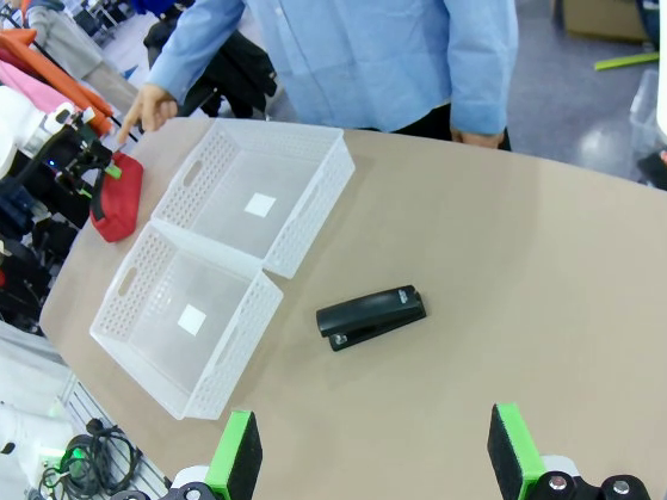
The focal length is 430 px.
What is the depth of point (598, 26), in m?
1.610
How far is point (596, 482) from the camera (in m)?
0.351
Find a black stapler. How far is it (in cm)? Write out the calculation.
Position in the image: (356, 321)
Edges: (321, 332), (420, 299)
Size in pixels = sqrt((420 - 321)^2 + (332 - 299)^2) = 104 px
Actual size: about 11.2 cm
Distance = focal length * actual size / size in pixels = 430 * 11.2 / 104 = 46.3 cm
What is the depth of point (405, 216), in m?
0.552
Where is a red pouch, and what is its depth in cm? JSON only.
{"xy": [113, 208], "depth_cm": 73.6}
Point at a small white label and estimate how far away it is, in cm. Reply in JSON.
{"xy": [191, 321], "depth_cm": 61.8}
